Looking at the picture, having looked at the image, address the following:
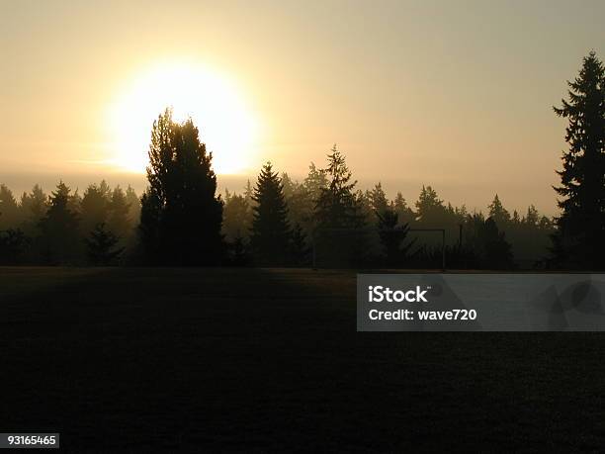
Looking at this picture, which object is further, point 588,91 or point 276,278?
point 588,91

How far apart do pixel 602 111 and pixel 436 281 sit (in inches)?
1688

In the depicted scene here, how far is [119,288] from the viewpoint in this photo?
32094 millimetres

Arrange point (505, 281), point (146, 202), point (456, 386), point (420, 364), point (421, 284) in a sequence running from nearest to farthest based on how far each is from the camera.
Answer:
point (456, 386) → point (420, 364) → point (421, 284) → point (505, 281) → point (146, 202)

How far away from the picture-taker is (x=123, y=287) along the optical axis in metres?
32.8

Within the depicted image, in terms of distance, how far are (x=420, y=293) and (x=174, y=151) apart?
1914 inches

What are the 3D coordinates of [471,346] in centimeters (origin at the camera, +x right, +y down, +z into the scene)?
(310, 220, 1502)

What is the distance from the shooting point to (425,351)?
14.2m

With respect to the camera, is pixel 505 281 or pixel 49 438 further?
pixel 505 281

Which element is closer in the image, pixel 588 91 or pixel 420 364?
pixel 420 364

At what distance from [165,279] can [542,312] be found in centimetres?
2185

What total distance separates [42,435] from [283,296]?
2037 cm

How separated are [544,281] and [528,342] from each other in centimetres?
2480

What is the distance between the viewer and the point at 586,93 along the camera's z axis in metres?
71.9

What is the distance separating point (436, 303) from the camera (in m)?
25.3

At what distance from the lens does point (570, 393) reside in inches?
406

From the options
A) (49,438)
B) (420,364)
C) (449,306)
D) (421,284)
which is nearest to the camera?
(49,438)

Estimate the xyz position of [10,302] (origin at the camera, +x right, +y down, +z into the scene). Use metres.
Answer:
(-8.85, 2.28, 24.73)

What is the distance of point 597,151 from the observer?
70312 mm

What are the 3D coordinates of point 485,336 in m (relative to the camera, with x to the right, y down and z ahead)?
(3.75, 2.24, 16.70)

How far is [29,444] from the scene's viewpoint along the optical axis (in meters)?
7.34

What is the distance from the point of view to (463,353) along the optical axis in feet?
45.9

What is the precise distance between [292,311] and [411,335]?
581 cm
